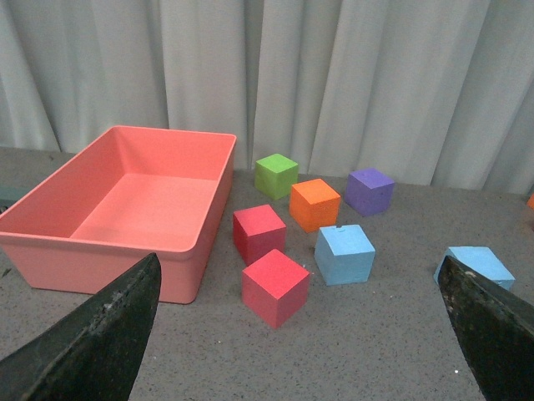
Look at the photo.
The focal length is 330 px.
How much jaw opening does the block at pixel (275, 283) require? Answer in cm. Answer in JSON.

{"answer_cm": 8.5}

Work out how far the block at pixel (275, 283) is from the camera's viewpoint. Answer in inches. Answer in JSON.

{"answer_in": 15.3}

